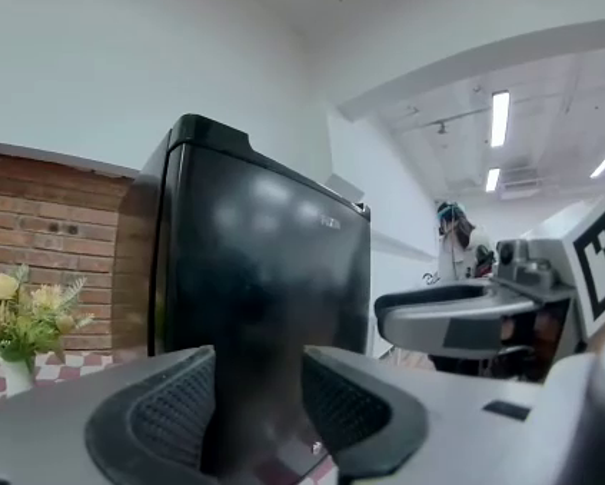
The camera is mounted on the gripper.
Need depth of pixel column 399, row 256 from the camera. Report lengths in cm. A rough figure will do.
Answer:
276 centimetres.
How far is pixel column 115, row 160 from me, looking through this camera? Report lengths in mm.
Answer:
577 millimetres.
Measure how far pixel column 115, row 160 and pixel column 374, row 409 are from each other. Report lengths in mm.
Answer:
940 millimetres.
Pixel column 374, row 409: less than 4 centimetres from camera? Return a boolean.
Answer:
False
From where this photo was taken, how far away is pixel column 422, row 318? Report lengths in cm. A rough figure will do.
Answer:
13 centimetres.
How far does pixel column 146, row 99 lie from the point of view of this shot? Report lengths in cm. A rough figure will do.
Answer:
67 centimetres.
